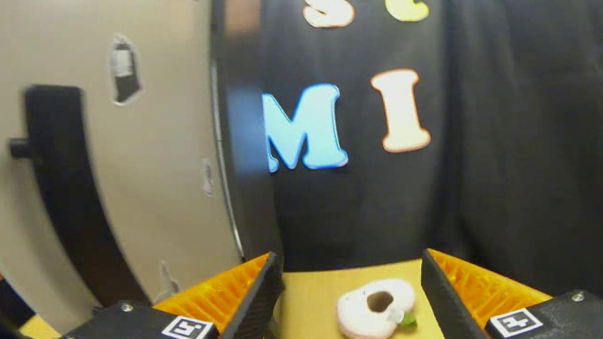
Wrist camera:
Prompt: need distance point (354, 46) to point (593, 158)
I need it in centimeters.
Response: 92.9 cm.

Prompt: Next: point (459, 24) or point (593, 158), which is closer to the camera?
Response: Point (593, 158).

Prompt: What's the distance to point (536, 64) from the camera position (centimeters)?
Response: 59.9 cm.

Prompt: Check whether point (554, 144) lies at a greater depth than point (482, 151). (Y/N)
Response: N.

Prompt: How far off is point (301, 140) from whoever took this picture (centimeters)?
Response: 98.7 cm.

Prompt: how far away is point (354, 46) from the camera in this shot
I need it in centimeters.
Response: 100.7 cm.

Prompt: What is the distance between point (301, 140) and point (554, 144), measured point to point (centimeters)?
Response: 79.8 cm.

